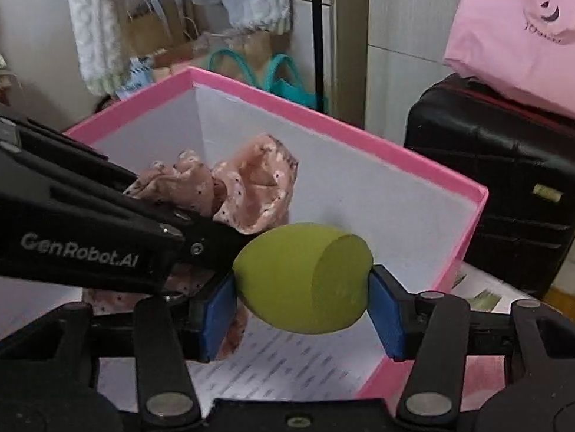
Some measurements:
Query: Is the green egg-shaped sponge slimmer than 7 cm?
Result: Yes
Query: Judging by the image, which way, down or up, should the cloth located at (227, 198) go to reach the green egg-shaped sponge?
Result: down
